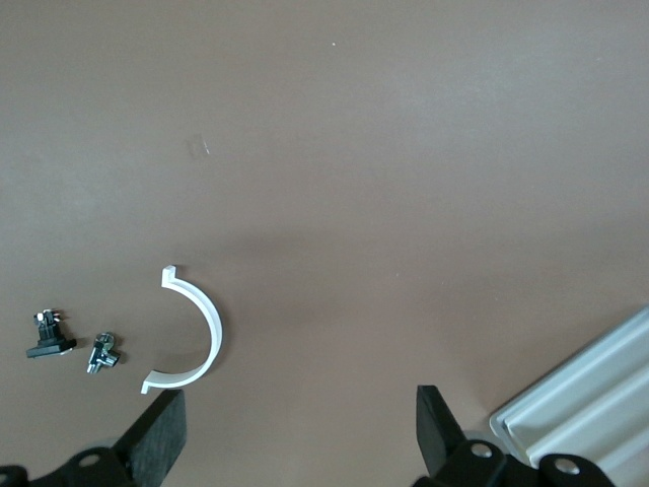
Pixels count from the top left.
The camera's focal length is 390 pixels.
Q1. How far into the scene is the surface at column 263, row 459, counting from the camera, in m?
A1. 0.607 metres

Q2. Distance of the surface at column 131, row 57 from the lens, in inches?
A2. 19.4 inches

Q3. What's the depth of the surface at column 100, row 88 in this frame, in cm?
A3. 50.1 centimetres

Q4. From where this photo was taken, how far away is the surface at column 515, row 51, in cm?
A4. 47.6 centimetres

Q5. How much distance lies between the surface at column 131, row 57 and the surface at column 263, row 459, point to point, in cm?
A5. 59.9 centimetres

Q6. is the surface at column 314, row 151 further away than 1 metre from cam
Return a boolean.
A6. false

